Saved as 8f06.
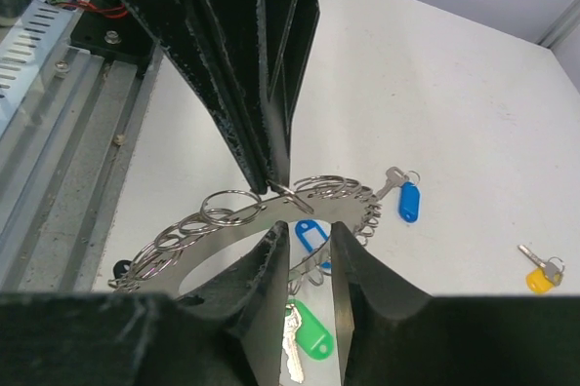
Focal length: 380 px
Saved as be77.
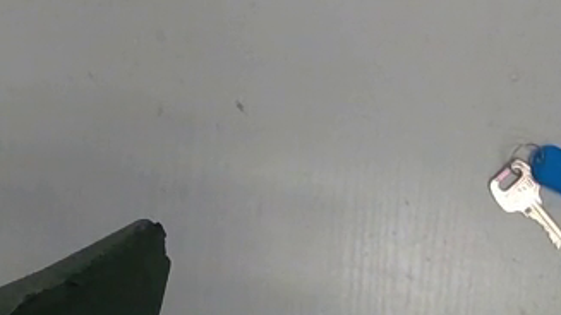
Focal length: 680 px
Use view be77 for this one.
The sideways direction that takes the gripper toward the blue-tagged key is right.
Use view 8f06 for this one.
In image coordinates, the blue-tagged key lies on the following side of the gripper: right.
